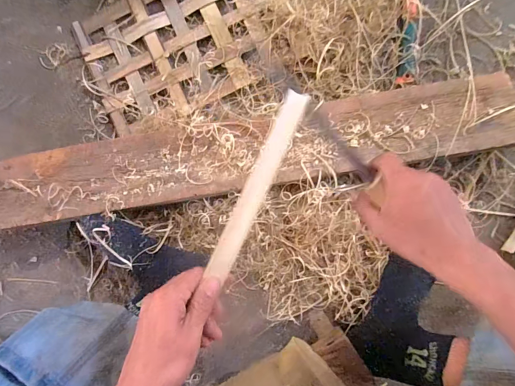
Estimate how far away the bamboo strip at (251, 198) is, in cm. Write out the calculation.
Opposite edges: (300, 94), (213, 278)
Actual span: about 20.1 cm
Apparent span = sqrt((300 - 213)^2 + (278 - 94)^2) = 204 px
Focal length: about 320 px
Distance = focal length * actual span / apparent span = 320 * 20.1 / 204 = 31.5 cm
